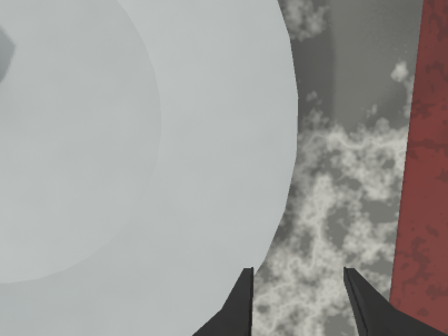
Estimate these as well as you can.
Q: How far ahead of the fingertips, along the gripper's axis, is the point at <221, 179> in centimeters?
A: 3.1 cm from the fingertips.
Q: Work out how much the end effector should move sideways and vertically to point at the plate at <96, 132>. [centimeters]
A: Move the gripper 6.8 cm to the left and 3.3 cm up.
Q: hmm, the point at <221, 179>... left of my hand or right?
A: Looks like left.
